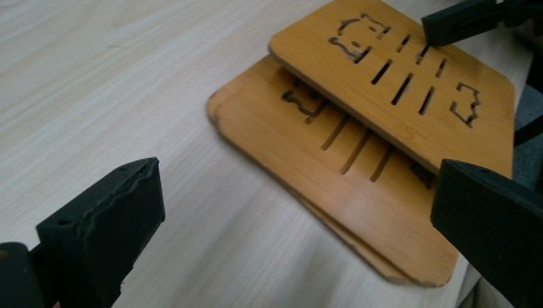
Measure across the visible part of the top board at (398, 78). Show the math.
Actual span ≈ 14.3 cm
Endpoints: (307, 17), (511, 153)
Span in the image = √((511 - 307)² + (153 - 17)²) = 245 px
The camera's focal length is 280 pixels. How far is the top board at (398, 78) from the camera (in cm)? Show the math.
Distance from the camera = focal length × actual span / span in the image = 280 × 14.3 / 245 = 16.3 cm
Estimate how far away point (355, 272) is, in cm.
13.0
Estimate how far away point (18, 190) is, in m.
0.122
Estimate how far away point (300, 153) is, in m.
0.145
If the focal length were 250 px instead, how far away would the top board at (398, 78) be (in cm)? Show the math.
Distance from the camera = focal length × actual span / span in the image = 250 × 14.3 / 245 = 14.6 cm
